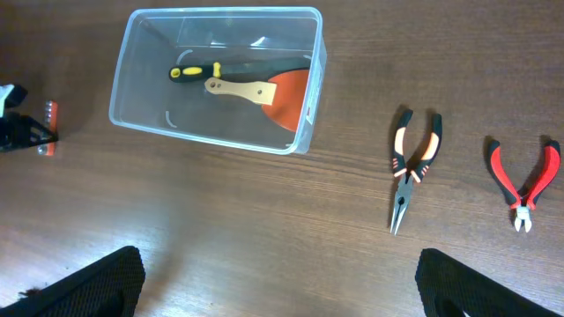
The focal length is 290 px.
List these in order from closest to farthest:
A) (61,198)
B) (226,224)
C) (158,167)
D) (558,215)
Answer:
1. (558,215)
2. (226,224)
3. (158,167)
4. (61,198)

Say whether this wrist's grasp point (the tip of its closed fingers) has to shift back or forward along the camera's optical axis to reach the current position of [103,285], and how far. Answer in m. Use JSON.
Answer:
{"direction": "back", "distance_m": 0.020}

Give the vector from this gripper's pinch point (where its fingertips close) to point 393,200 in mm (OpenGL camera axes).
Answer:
(155, -23, -294)

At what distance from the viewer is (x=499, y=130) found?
0.356 m

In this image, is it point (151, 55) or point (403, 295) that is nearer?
point (403, 295)

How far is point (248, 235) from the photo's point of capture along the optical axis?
45.4 centimetres

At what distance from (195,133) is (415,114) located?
35.6 centimetres

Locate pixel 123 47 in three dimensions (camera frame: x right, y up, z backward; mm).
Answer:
(-243, 173, -443)

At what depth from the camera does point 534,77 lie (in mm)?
350

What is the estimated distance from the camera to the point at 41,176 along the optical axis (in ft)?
2.078

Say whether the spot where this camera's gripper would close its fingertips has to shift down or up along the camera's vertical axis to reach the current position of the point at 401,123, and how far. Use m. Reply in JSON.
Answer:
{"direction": "up", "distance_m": 0.081}

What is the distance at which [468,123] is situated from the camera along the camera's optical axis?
36.8cm

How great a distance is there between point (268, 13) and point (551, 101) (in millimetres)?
364

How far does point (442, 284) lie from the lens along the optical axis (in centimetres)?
8.0

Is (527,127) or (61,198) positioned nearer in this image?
(527,127)

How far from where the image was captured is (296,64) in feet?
1.486

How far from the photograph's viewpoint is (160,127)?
533 millimetres

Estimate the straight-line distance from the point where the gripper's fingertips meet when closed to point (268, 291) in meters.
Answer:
0.379

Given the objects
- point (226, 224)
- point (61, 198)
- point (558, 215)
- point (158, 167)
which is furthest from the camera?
point (61, 198)

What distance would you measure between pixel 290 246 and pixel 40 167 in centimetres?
60.5

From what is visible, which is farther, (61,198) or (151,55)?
(61,198)

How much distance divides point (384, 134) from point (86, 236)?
593 mm

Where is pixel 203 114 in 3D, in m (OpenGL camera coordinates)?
(-0.135, 0.078, -0.506)

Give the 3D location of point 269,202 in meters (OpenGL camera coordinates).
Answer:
(-0.016, -0.069, -0.448)

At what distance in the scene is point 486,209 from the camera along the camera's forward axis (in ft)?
1.154

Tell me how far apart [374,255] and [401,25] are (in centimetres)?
32.8
